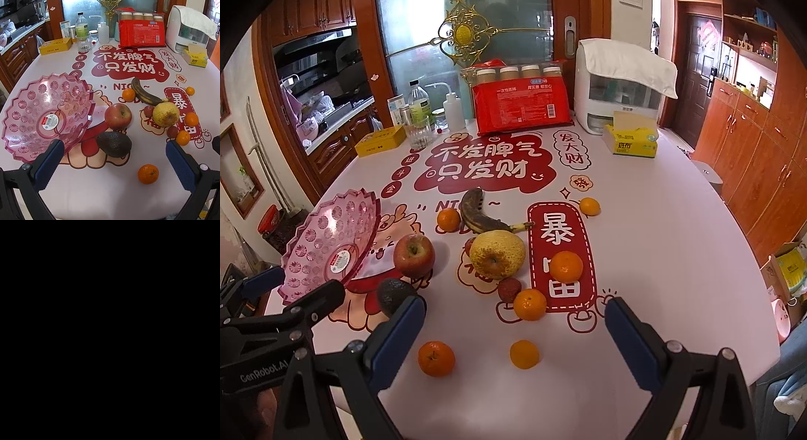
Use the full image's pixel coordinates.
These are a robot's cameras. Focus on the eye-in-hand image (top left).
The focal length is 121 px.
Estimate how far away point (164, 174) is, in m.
0.235
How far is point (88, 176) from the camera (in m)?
0.235
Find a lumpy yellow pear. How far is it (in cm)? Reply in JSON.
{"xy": [166, 114], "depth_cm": 26.9}
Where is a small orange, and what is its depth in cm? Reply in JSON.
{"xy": [128, 94], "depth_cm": 34.4}
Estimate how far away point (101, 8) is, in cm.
56.9
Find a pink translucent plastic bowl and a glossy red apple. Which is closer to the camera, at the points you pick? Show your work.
Pink translucent plastic bowl: at (43, 115), depth ≈ 32.6 cm
Glossy red apple: at (118, 116), depth ≈ 27.2 cm
Depths: 27.2 < 32.6
Closer: glossy red apple
